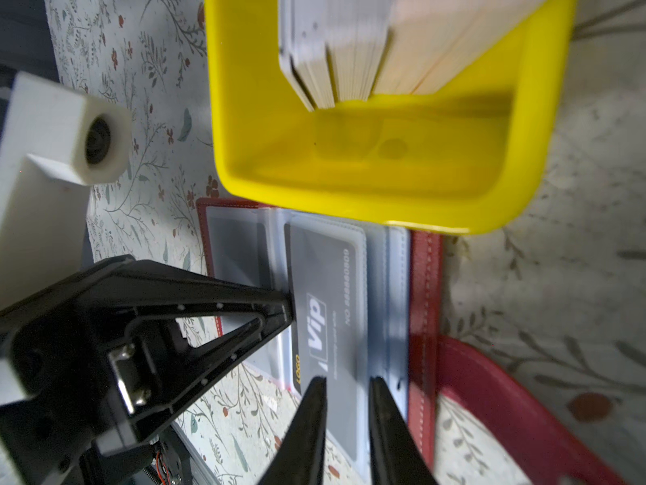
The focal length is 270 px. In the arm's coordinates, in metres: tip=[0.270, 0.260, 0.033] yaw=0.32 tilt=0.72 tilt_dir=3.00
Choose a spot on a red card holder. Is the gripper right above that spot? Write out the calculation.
Red card holder: pixel (425, 294)
Spot straight below the gripper: (372, 374)
Offset right in the image ≈ 0.017 m
Offset up in the image ≈ 0.033 m
Image right, in the arm's axes = (cos(yaw), sin(yaw)) = (cos(0.32), sin(0.32)) = (0.949, 0.315)
Image up, in the arm's axes = (-sin(yaw), cos(yaw)) = (-0.315, 0.949)
Move = offset right · image right + offset up · image up = 0.017 · (0.949, 0.315) + 0.033 · (-0.315, 0.949) = (0.006, 0.037) m
Target = tip + move = (0.270, 0.260) + (0.006, 0.037) = (0.276, 0.297) m
Length of the move = √(0.006² + 0.037²) = 0.037 m
Lined up (within 0.02 m)? 0.037 ≥ 0.02, so no
